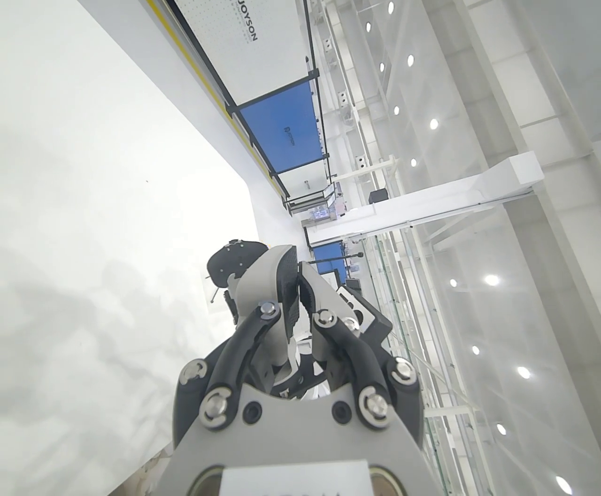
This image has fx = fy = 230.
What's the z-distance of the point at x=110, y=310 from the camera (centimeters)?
24cm

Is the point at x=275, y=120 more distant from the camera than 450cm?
No

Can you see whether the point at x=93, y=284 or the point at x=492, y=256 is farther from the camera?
The point at x=492, y=256

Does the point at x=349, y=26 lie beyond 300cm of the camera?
Yes

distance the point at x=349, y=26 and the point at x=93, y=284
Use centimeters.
636cm

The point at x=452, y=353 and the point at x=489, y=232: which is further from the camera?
The point at x=452, y=353

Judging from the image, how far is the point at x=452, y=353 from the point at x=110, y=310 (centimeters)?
480cm

